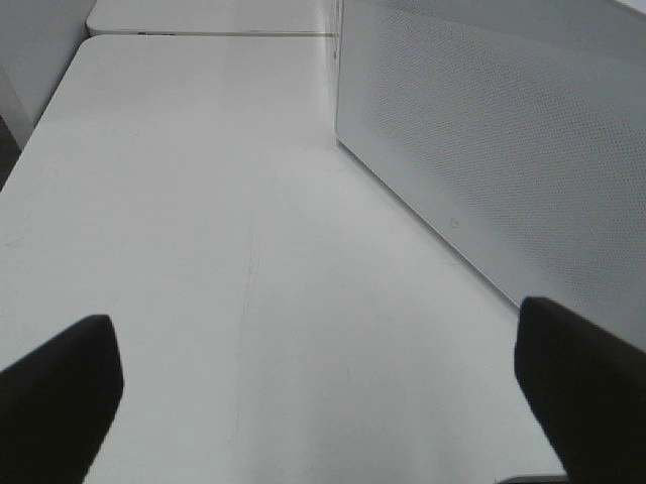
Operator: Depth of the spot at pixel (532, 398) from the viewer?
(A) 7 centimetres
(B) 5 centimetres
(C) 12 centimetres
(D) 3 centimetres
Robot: (C)
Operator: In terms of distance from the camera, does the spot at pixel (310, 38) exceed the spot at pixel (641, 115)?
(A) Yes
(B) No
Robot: (A)
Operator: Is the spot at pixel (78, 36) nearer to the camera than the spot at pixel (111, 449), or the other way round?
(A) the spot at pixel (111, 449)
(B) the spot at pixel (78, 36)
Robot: (A)
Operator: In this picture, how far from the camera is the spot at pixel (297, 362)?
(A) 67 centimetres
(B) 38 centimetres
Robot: (B)
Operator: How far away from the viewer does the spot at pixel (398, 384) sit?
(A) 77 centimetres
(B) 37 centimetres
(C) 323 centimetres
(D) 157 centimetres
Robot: (B)
